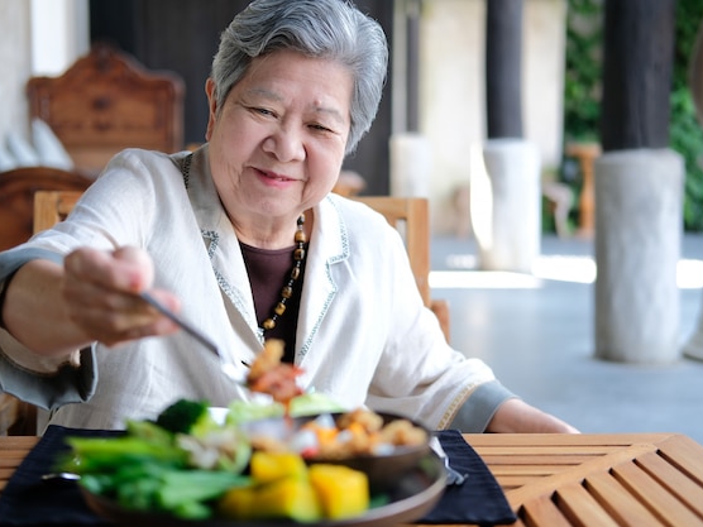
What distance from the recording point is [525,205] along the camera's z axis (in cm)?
886

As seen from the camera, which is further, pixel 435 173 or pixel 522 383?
pixel 435 173

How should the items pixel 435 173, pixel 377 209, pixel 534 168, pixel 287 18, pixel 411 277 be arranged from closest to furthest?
pixel 287 18
pixel 411 277
pixel 377 209
pixel 534 168
pixel 435 173

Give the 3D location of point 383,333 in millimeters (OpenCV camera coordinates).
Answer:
(57, 123, 1701)

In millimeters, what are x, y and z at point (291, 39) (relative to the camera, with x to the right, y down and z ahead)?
(-92, -343, 1478)

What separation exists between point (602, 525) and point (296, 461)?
39 centimetres

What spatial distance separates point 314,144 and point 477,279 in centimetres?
675

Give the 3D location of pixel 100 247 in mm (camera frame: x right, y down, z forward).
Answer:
(-363, -24, 1391)

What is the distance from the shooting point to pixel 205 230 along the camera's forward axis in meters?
1.59

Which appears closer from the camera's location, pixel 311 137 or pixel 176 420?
pixel 176 420

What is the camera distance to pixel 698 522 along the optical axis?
3.47 ft

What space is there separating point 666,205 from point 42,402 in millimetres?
4220

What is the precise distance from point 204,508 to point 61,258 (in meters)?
0.46

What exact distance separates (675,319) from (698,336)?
11.7 inches

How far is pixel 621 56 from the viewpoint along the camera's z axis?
4.98 m

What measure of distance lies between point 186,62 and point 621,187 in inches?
285

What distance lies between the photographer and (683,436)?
4.55 feet

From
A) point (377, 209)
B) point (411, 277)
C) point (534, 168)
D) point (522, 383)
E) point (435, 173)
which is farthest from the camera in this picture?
point (435, 173)

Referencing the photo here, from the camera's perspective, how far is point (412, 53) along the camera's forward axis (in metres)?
13.6

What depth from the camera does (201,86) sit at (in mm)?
11268

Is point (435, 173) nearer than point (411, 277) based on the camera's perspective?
No

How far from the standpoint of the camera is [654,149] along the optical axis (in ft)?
16.4

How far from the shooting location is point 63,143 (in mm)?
8675
